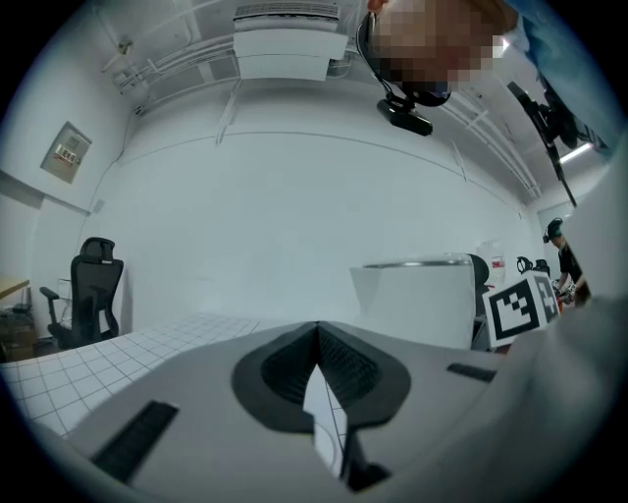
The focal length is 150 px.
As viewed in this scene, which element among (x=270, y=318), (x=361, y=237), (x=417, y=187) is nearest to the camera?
(x=270, y=318)

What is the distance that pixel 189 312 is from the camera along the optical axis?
0.717 meters

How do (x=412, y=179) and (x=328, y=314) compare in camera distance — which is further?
(x=412, y=179)

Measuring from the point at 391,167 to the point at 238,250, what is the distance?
1.244 m

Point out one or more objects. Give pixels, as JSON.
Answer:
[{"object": "kettle", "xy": [421, 301]}]

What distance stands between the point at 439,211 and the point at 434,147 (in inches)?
31.94

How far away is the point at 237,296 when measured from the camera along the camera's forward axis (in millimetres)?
775

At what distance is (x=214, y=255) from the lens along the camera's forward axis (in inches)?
30.99

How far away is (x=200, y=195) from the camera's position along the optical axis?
32.21 inches

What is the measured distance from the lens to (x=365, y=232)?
0.913 metres

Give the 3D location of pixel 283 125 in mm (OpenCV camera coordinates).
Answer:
(-278, -1001, 957)

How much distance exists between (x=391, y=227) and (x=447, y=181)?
94.8 cm

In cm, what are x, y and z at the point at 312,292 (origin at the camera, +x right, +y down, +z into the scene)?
(-3.1, 23.7, 83.1)

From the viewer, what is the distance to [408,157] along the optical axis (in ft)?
3.470

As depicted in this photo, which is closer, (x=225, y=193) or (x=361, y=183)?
(x=225, y=193)

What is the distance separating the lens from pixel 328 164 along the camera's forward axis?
947 mm

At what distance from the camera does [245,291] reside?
2.575 feet

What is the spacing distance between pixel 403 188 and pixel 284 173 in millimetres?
889
